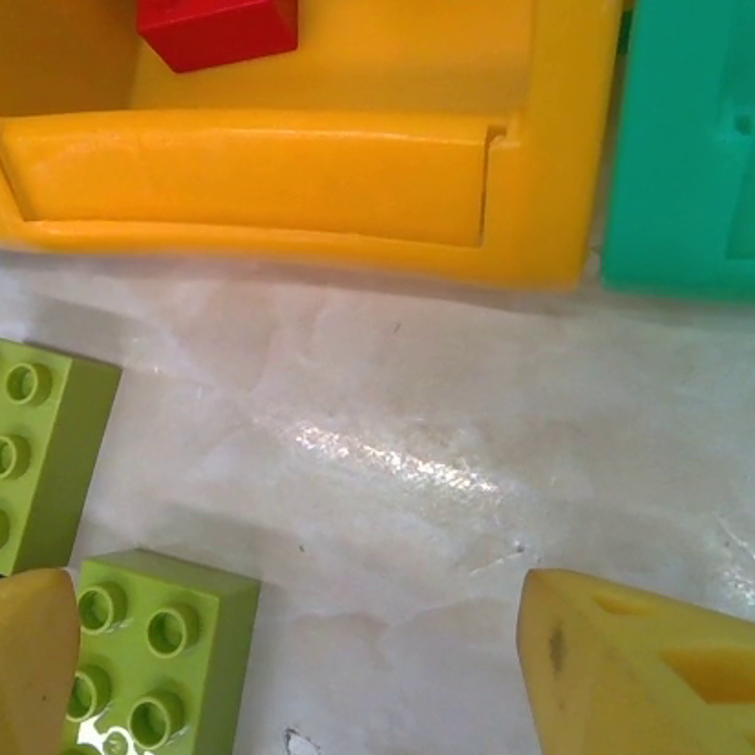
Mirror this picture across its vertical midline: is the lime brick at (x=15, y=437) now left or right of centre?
right
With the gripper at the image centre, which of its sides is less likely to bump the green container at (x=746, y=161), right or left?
left
